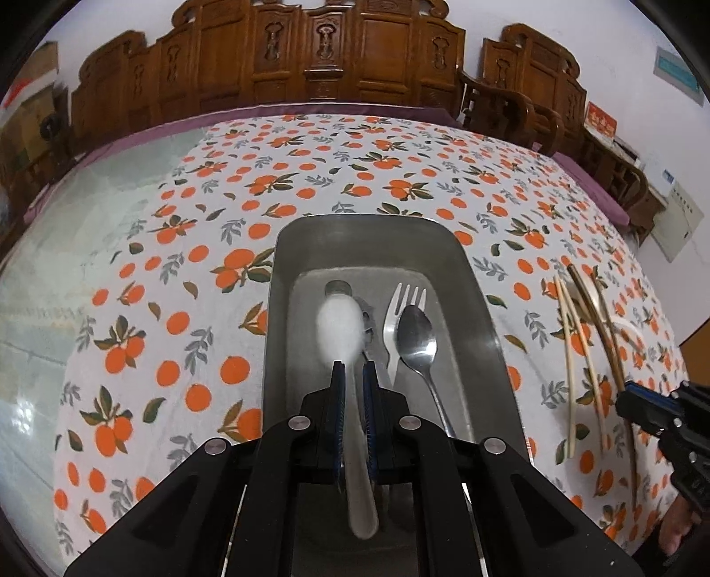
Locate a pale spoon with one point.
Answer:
(340,329)

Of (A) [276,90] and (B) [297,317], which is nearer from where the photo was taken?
(B) [297,317]

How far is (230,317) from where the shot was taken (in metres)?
0.190

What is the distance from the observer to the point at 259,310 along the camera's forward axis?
0.195 m

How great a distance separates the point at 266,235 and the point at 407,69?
112.2 centimetres

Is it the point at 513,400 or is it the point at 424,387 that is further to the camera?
the point at 424,387

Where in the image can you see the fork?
(400, 306)

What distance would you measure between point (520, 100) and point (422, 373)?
81.6 centimetres

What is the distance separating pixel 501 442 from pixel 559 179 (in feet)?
2.125

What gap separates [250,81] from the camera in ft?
2.643

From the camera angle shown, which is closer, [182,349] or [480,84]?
[182,349]

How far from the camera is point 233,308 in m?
0.194

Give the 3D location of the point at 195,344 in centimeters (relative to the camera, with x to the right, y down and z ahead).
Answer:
(-11.6, 3.1, 17.3)

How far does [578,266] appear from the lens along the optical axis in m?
0.265

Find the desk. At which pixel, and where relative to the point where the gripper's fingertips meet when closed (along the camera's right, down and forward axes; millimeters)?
[147, 275], offset (-197, -60, 74)

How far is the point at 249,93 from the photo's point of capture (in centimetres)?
84.2

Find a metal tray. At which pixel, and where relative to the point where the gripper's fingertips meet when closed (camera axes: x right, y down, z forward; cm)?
(284,249), offset (-4.5, -6.9, 4.2)

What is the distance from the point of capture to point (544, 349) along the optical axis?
0.635 ft

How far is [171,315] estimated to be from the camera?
0.184 m

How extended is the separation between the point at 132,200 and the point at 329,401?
0.414 metres

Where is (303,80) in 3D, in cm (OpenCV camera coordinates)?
(-21.1, -91.2, 83.5)
